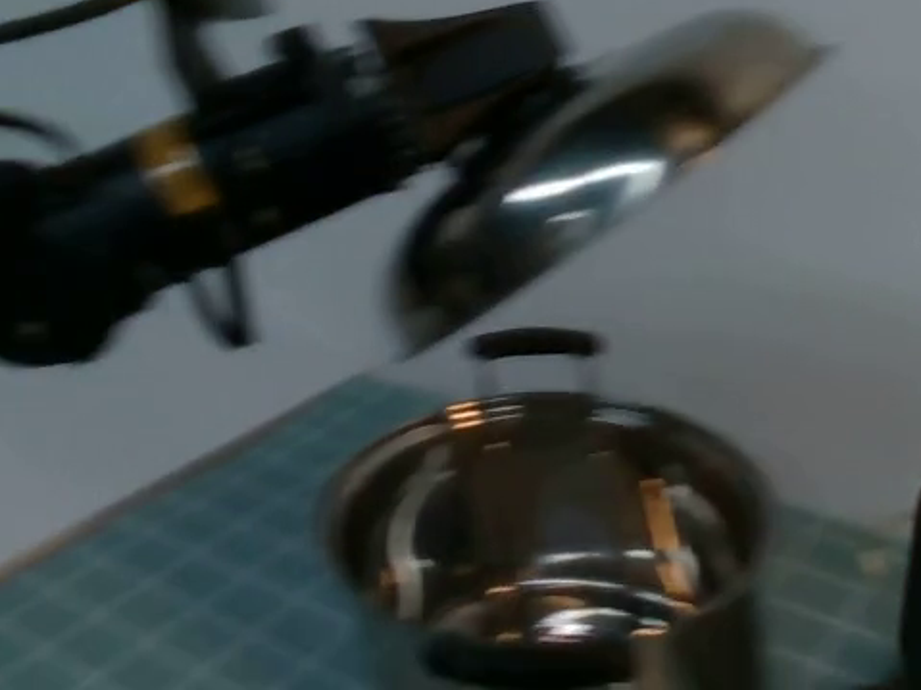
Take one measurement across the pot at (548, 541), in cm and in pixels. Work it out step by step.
True span ≈ 21.9 cm
Edge pixels: (323, 509), (766, 509)
Apparent span = 766 - 323 = 443 px
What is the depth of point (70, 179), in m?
0.405
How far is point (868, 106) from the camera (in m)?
0.700
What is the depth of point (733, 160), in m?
0.764
